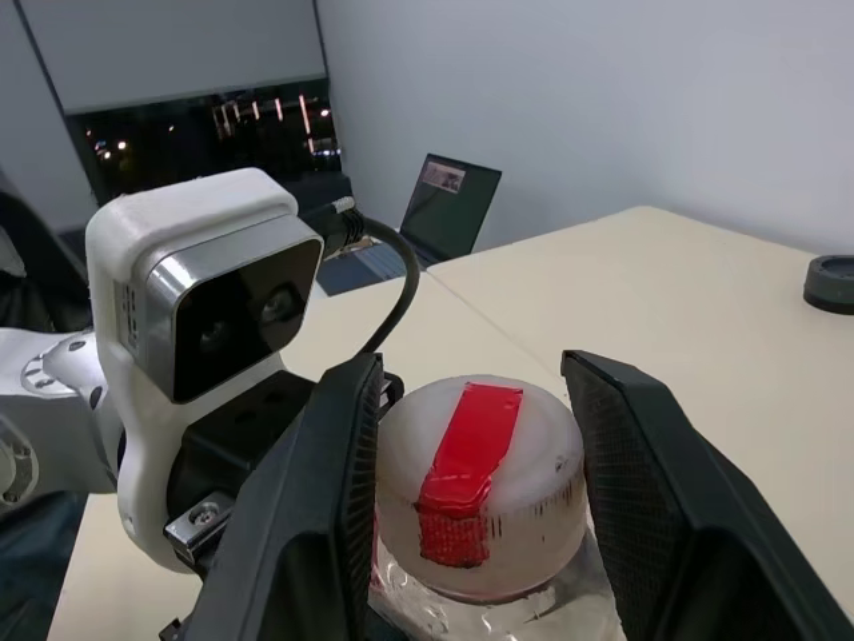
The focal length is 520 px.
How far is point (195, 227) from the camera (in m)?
0.116
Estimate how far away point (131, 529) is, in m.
0.160
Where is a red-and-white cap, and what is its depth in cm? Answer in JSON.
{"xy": [473, 481], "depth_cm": 8.3}
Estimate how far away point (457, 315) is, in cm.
59.8
